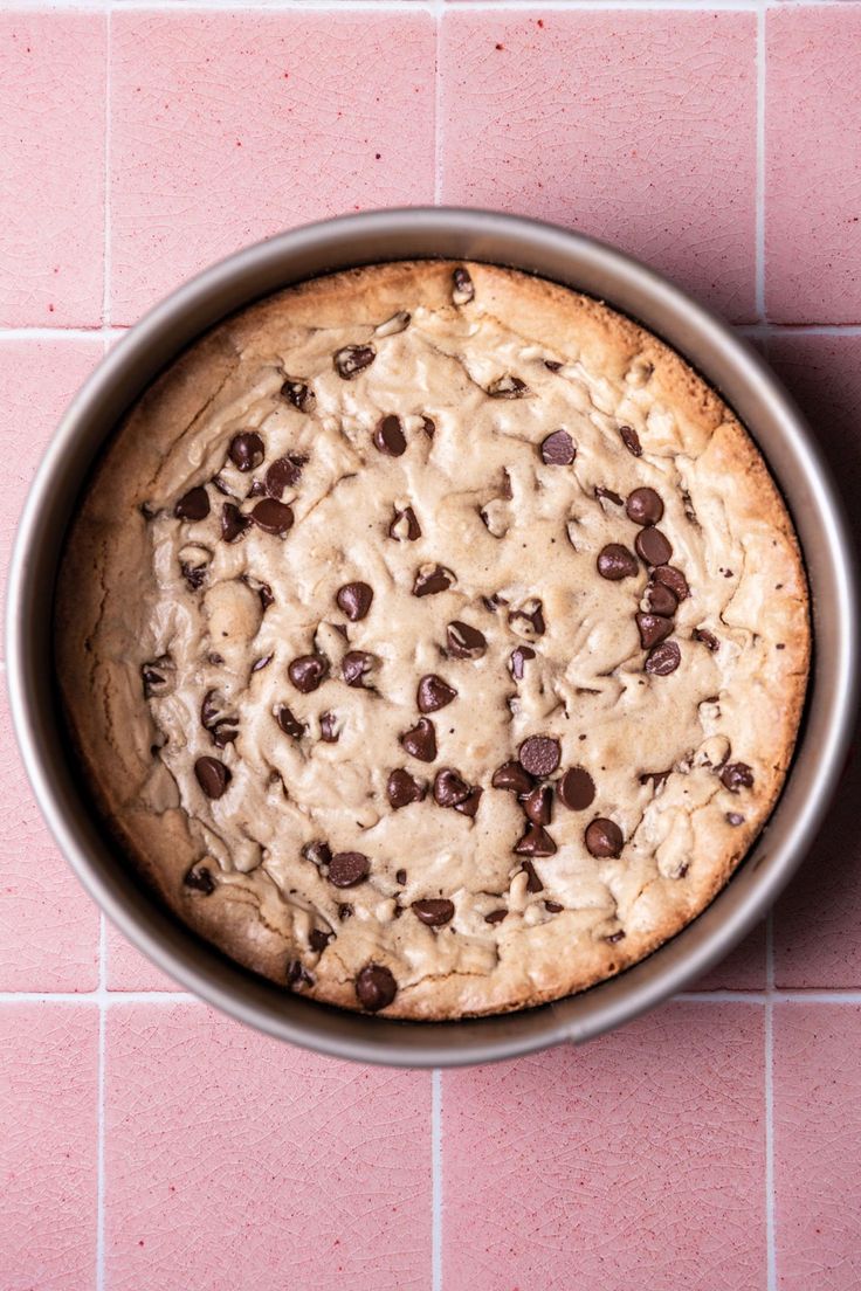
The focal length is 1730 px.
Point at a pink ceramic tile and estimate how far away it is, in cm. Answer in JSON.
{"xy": [259, 131], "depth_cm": 54.1}
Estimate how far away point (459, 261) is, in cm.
50.1
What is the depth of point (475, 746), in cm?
50.2
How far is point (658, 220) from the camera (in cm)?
54.0
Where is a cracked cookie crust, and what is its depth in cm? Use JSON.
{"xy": [433, 640], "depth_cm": 50.3}
